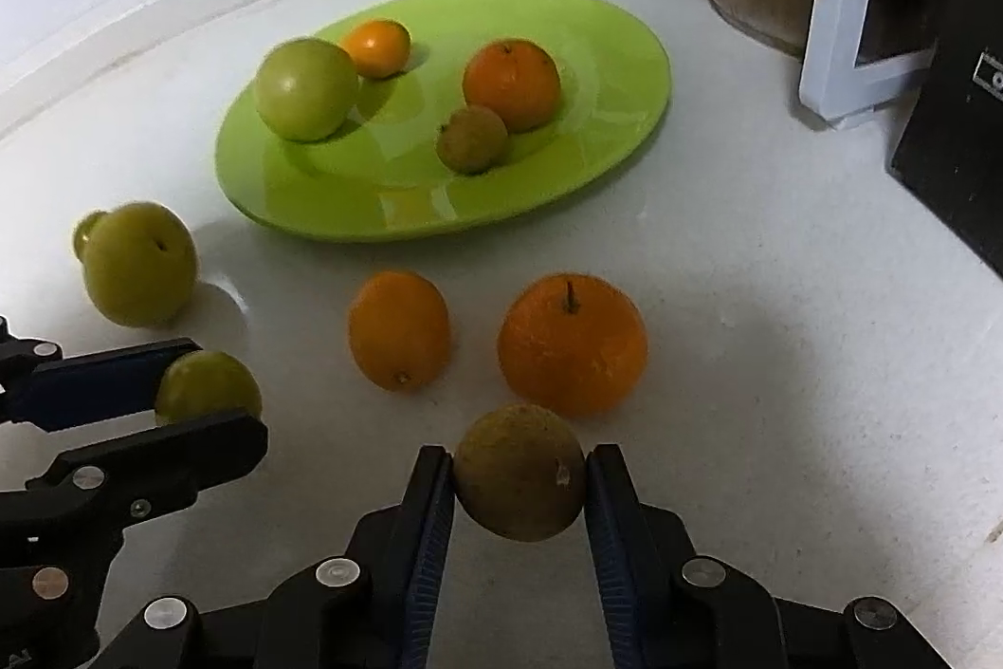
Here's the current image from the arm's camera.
> Which is the smaller physical object here, the brown fruit at <518, 467> or the green fruit at <307, 82>?
The brown fruit
> To place the green fruit at <307, 82> at the green plate at <370, 184>, would a person move it down or up in the picture?
Down
> Horizontal direction for moving the green fruit at <307, 82> to the brown fruit at <518, 467>? (left/right)
Right
> For reaching the green fruit at <307, 82>, does the brown fruit at <518, 467> go up or down in the picture?
Up
> Does moving the brown fruit at <518, 467> to where the green fruit at <307, 82> is mean moving it farther from the camera or closer to the camera?
Farther
> i need to know: does the green plate at <370, 184> go farther from the camera or closer to the camera when it's moved to the brown fruit at <518, 467>?
Closer
